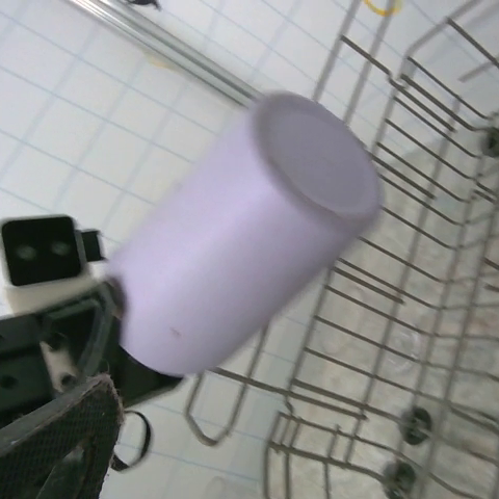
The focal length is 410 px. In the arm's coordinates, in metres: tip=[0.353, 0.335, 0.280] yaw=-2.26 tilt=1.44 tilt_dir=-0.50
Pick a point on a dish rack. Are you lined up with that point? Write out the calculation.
Dish rack: at (492, 274)
Where the gripper would land if it went straight down: right of the image
Gap right in the image ≈ -0.058 m
Gap up in the image ≈ 0.256 m
Image right, in the arm's axes = (cos(yaw), sin(yaw)) = (cos(-2.26), sin(-2.26)) = (-0.636, -0.772)
Image up, in the arm's axes = (-sin(yaw), cos(yaw)) = (0.772, -0.636)
Move = gap right × image right + gap up × image up = -0.058 × (-0.636, -0.772) + 0.256 × (0.772, -0.636) = (0.235, -0.118) m
Target = tip + move = (0.353, 0.335) + (0.235, -0.118) = (0.588, 0.217) m
Length of the move = √(0.235² + (-0.118)²) = 0.263 m
Lined up (within 0.02 m)? 0.263 ≥ 0.02, so no
